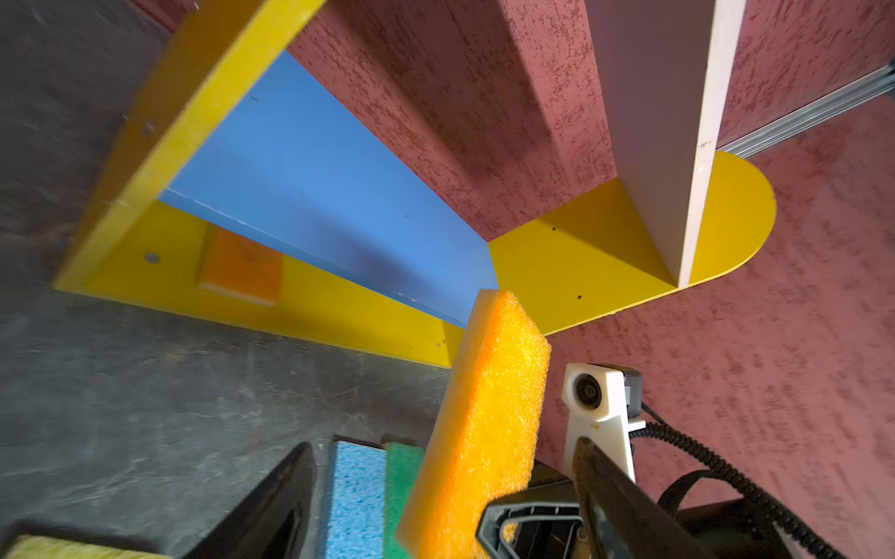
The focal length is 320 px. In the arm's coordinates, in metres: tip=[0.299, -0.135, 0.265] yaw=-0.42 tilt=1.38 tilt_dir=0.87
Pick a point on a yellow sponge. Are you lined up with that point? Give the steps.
Yellow sponge: pixel (480, 453)
Where the gripper would land if lowered vertically: (106, 538)
Offset right in the picture ≈ 0.057 m
Offset up in the picture ≈ 0.018 m
Picture right, in the arm's axes = (cos(yaw), sin(yaw)) = (cos(-0.42), sin(-0.42)) = (0.913, -0.408)
Picture up, in the arm's axes = (-sin(yaw), cos(yaw)) = (0.408, 0.913)
Move = offset right × picture right + offset up × picture up = 0.057 × (0.913, -0.408) + 0.018 × (0.408, 0.913) = (0.059, -0.007) m
New position = tip + move = (0.299, -0.135) + (0.059, -0.007) = (0.358, -0.142) m
Length of the move = √(0.059² + (-0.007)²) = 0.059 m
Lined up (within 0.02 m)? 0.059 ≥ 0.02, so no
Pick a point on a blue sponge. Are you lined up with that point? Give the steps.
Blue sponge: pixel (359, 462)
Where the gripper would land if lowered vertically: (106, 538)
Offset right in the picture ≈ 0.184 m
Offset up in the picture ≈ 0.078 m
Picture right, in the arm's axes = (cos(yaw), sin(yaw)) = (cos(-0.42), sin(-0.42)) = (0.913, -0.408)
Picture up, in the arm's axes = (-sin(yaw), cos(yaw)) = (0.408, 0.913)
Move = offset right × picture right + offset up × picture up = 0.184 × (0.913, -0.408) + 0.078 × (0.408, 0.913) = (0.200, -0.004) m
New position = tip + move = (0.299, -0.135) + (0.200, -0.004) = (0.499, -0.139) m
Length of the move = √(0.200² + (-0.004)²) = 0.200 m
Lined up (within 0.02 m)? 0.200 ≥ 0.02, so no
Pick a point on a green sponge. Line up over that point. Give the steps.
Green sponge: pixel (402, 457)
Where the gripper would land if lowered vertically: (106, 538)
Offset right in the picture ≈ 0.247 m
Offset up in the picture ≈ 0.097 m
Picture right, in the arm's axes = (cos(yaw), sin(yaw)) = (cos(-0.42), sin(-0.42)) = (0.913, -0.408)
Picture up, in the arm's axes = (-sin(yaw), cos(yaw)) = (0.408, 0.913)
Move = offset right × picture right + offset up × picture up = 0.247 × (0.913, -0.408) + 0.097 × (0.408, 0.913) = (0.265, -0.012) m
New position = tip + move = (0.299, -0.135) + (0.265, -0.012) = (0.564, -0.147) m
Length of the move = √(0.265² + (-0.012)²) = 0.265 m
Lined up before moving (within 0.02 m)? 0.265 ≥ 0.02, so no
